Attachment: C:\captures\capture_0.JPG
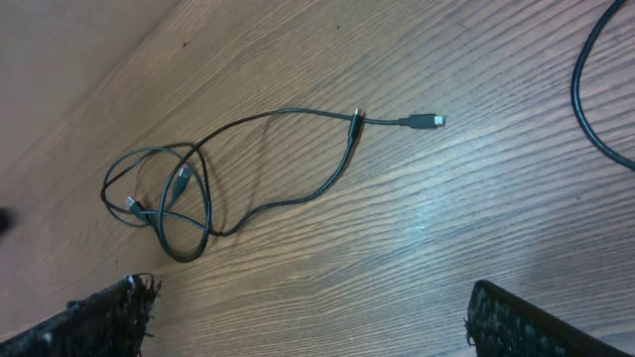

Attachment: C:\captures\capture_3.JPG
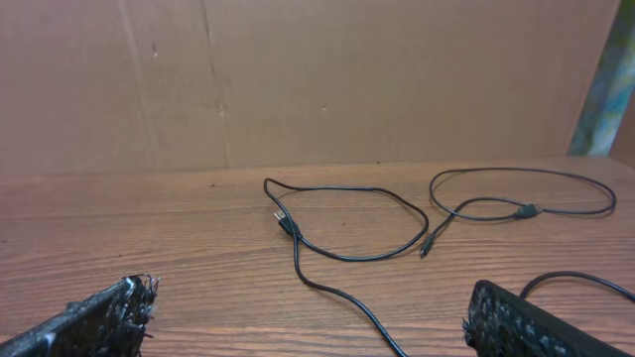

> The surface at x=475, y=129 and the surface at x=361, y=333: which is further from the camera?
The surface at x=475, y=129 is further away.
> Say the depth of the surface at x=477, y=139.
61.8 cm.
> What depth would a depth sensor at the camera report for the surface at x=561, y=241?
Depth: 39.3 cm.
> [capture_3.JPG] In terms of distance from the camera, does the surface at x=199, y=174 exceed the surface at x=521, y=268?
yep
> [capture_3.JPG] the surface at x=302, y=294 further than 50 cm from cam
nope
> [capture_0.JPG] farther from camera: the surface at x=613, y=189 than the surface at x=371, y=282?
nope
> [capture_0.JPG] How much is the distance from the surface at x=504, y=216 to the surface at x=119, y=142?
Estimated: 58.0 cm.
